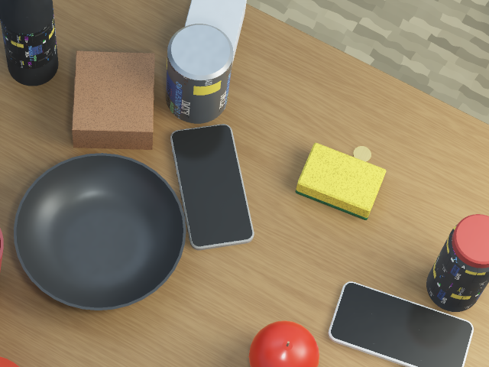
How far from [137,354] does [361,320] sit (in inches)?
9.84

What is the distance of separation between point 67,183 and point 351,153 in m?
0.33

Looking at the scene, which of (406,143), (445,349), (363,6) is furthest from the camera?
(363,6)

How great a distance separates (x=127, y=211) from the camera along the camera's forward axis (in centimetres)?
154.0

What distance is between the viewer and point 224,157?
157.5cm

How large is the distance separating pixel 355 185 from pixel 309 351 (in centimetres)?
22.2

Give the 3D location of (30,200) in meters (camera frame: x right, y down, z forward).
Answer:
(-0.238, 0.019, 1.506)

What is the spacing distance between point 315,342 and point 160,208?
9.34 inches

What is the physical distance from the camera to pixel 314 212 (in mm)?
1562

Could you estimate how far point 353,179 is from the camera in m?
1.55

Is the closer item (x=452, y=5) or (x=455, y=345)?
(x=455, y=345)

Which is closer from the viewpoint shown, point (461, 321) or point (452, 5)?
point (461, 321)

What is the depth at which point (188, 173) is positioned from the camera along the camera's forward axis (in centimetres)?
156.2

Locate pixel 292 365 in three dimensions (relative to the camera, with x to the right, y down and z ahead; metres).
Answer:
(0.050, 0.189, 1.412)

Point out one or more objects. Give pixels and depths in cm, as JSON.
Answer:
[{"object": "bowl", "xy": [99, 232], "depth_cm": 152.7}, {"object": "jar", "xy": [461, 265], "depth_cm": 141.1}]

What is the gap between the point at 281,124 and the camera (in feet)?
5.28

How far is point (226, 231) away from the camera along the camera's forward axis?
1.53 metres

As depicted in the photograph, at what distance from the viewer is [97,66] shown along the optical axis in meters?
1.57
